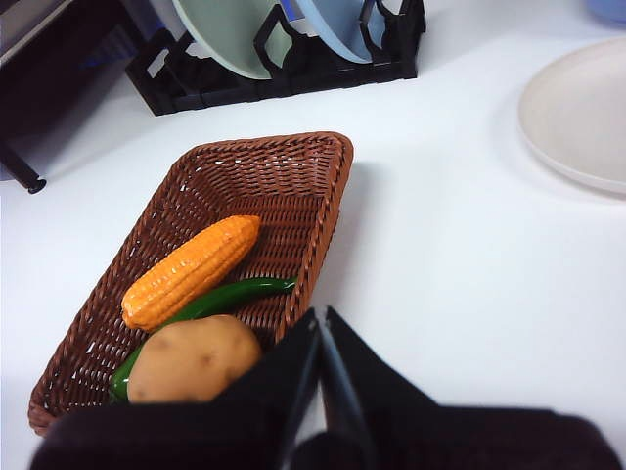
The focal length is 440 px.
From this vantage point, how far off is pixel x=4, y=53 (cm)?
60.7 centimeters

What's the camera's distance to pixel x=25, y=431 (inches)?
14.9 inches

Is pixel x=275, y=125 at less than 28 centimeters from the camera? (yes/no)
No

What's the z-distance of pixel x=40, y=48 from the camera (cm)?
66.0 centimeters

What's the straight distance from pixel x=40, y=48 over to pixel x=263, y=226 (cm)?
50.6 centimeters

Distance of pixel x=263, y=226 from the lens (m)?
0.433 meters

